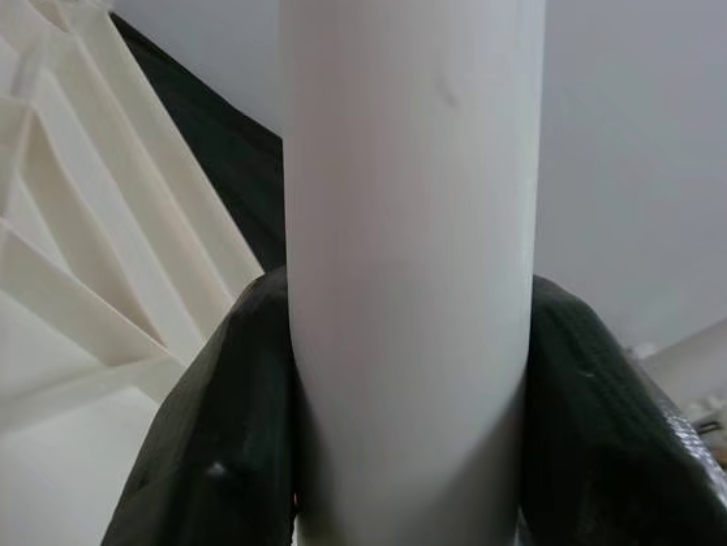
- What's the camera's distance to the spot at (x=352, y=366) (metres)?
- about 0.062 metres
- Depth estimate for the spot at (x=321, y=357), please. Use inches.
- about 2.5 inches
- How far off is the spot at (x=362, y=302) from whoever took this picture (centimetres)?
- about 6.1 centimetres
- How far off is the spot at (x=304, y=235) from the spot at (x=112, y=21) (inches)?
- about 18.6 inches
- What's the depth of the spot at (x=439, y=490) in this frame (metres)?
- about 0.064 metres
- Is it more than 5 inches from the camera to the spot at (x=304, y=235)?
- no
